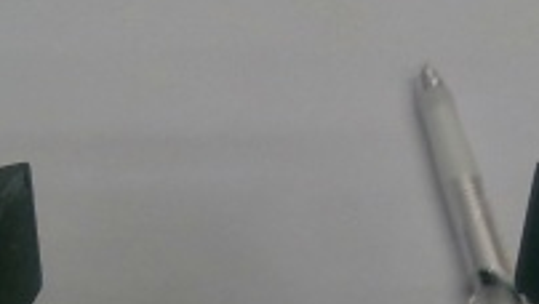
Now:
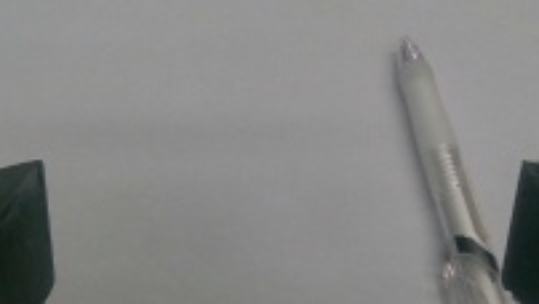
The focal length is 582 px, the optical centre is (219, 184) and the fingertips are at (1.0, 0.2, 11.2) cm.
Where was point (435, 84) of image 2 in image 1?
[456, 110]
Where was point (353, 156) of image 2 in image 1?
[372, 185]
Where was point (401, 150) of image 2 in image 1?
[421, 179]
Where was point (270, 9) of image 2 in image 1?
[285, 32]
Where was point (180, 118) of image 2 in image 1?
[192, 141]
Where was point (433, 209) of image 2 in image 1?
[455, 240]
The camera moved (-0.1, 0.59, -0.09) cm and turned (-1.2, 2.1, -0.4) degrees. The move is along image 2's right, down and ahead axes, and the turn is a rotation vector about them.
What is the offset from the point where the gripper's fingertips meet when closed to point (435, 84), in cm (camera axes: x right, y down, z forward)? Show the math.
Match in image 1: (456, 110)
Lens distortion: small
Without the rotation = (456, 110) rotated by (1.2, -2.1, 0.4) degrees = (433, 100)
Parallax in y = 100 - 84 = 16 px
Pixels from centre = 100 - 184 = -84 px
Depth = (focal length * move down - pixels from centre * move ahead) / parallax = (582 * 0.59 - (-84) * (-0.09)) / 16 = (343.38 - 7.56) / 16 = 335.82 / 16 = 21.0 cm
Right of the camera = (x - centre x) * depth / focal length = (435 - 219) * 21.0 / 582 = 7.8 cm
Down from the camera = (y - centre y) * depth / focal length = (84 - 184) * 21.0 / 582 = -3.6 cm
From the fingertips = (right, down, depth) - fingertips = (7.8, -3.6, 21.0) - (1.0, 0.2, 11.2) = (6.8, -3.8, 9.8) cm
Between the fingers? no
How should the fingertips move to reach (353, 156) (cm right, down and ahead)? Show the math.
Match in image 1: (372, 185)
Lens distortion: small
Without the rotation = (372, 185) rotated by (1.2, -2.1, 0.4) degrees = (349, 174)
Parallax in y = 174 - 156 = 18 px
Pixels from centre = 174 - 184 = -10 px
Depth = (focal length * move down - pixels from centre * move ahead) / parallax = (582 * 0.59 - (-10) * (-0.09)) / 18 = (343.38 - 0.9) / 18 = 342.48 / 18 = 19.0 cm
Right of the camera = (x - centre x) * depth / focal length = (353 - 219) * 19.0 / 582 = 4.4 cm
Down from the camera = (y - centre y) * depth / focal length = (156 - 184) * 19.0 / 582 = -0.9 cm
From the fingertips = (right, down, depth) - fingertips = (4.4, -0.9, 19.0) - (1.0, 0.2, 11.2) = (3.4, -1.1, 7.8) cm
Between the fingers? no
